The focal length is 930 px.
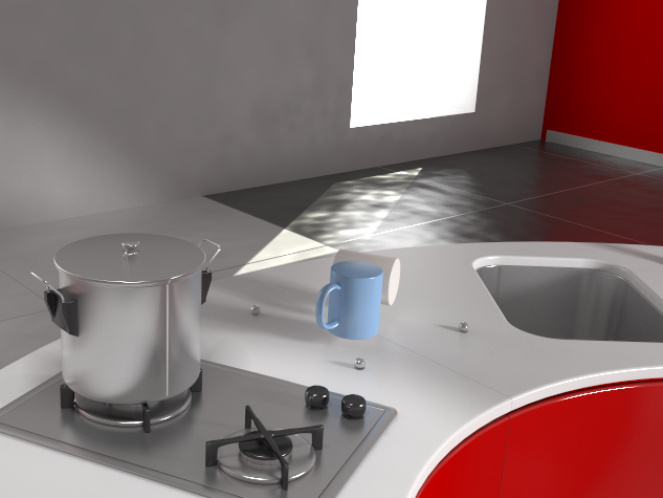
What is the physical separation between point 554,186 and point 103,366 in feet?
17.8

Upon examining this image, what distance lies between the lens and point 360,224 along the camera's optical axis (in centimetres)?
511

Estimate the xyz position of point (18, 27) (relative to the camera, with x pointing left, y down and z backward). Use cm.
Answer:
(152, -108, -445)

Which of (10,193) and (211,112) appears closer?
(10,193)

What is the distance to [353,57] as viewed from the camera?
6027mm

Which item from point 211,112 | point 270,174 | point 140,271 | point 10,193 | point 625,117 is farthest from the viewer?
point 625,117

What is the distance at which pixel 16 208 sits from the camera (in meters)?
4.69

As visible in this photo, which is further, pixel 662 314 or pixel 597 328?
pixel 597 328

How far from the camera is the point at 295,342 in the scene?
144 cm

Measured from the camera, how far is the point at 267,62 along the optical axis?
5.56 meters

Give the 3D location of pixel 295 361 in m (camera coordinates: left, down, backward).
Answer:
(0.05, 0.17, -1.37)

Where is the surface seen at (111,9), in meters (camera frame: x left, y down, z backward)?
(1.14, -1.24, -4.76)

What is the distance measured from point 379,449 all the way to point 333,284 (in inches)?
12.2

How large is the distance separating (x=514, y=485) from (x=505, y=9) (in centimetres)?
606

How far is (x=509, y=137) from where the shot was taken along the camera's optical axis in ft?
24.4

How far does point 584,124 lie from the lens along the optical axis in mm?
7397

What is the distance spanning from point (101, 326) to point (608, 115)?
6.68 m

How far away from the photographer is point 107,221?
193 inches

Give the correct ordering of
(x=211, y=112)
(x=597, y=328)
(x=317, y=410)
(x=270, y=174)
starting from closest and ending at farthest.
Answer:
(x=317, y=410), (x=597, y=328), (x=211, y=112), (x=270, y=174)

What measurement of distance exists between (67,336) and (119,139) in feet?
13.2

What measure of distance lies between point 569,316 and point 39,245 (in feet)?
10.4

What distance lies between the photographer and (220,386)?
1270 millimetres

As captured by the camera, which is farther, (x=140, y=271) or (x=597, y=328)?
(x=597, y=328)
